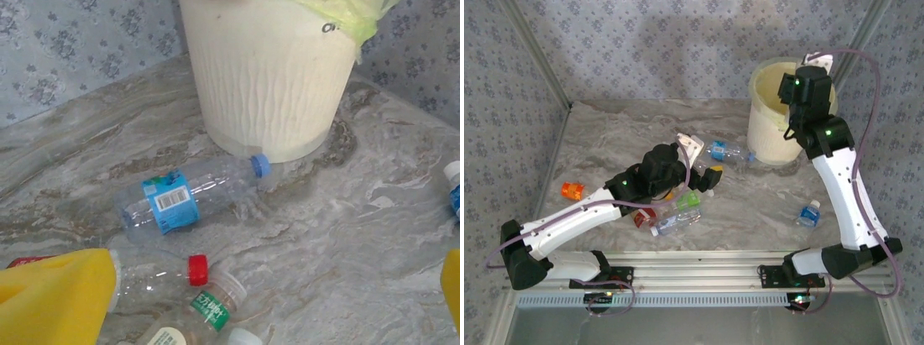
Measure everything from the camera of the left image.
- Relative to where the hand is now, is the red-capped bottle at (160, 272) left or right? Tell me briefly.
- Left!
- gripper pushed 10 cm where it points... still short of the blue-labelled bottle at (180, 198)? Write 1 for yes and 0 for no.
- 1
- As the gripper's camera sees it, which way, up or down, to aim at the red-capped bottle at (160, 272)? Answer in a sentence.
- The gripper should go down.
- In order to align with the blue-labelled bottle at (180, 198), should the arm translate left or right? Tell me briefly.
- From what I can see, left.
